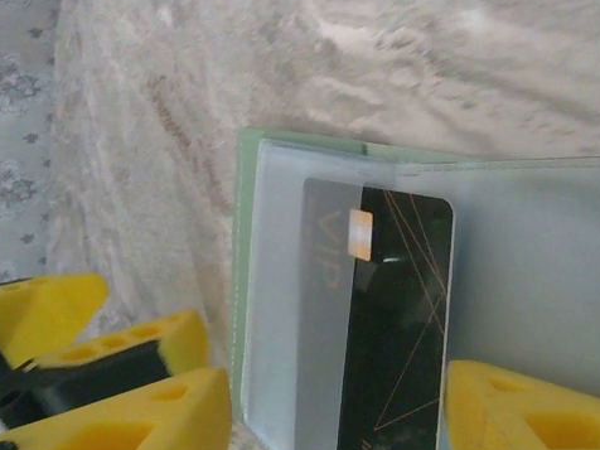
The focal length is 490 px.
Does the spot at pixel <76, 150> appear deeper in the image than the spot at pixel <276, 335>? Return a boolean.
True
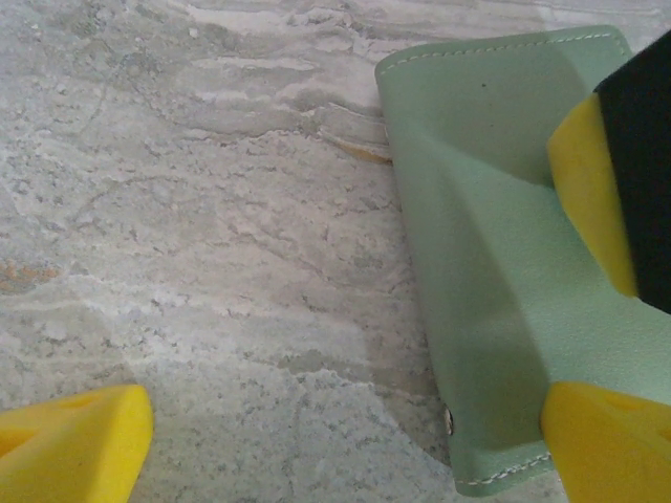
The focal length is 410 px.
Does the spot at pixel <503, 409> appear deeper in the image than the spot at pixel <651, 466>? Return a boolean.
True
